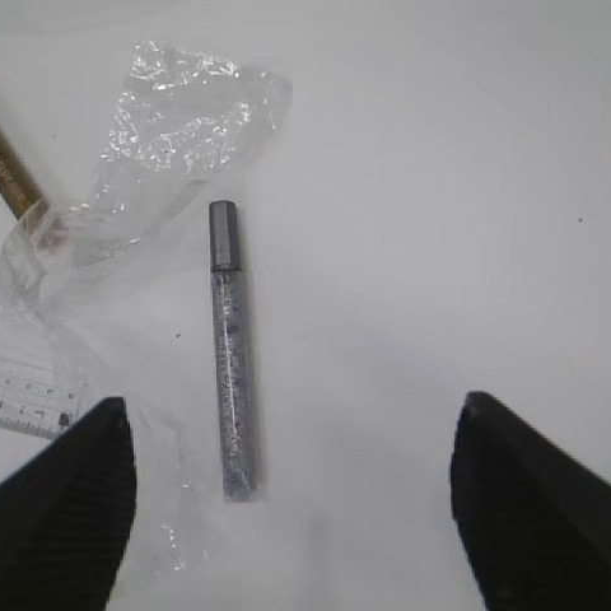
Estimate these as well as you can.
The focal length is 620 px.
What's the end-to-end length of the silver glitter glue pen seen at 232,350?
approx. 12.9 cm

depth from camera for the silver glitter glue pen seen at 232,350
approx. 26.7 cm

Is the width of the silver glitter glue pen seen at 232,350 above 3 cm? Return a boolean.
false

